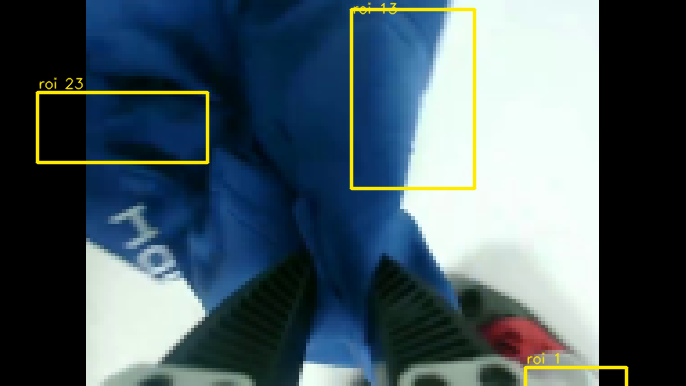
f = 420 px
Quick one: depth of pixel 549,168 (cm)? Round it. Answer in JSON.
{"value_cm": 25}
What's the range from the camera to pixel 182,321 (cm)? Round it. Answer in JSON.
{"value_cm": 24}
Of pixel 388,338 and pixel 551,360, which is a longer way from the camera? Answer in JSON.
{"value": "pixel 551,360"}
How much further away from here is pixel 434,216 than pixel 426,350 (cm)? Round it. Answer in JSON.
{"value_cm": 16}
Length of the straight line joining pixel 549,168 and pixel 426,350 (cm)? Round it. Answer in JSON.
{"value_cm": 20}
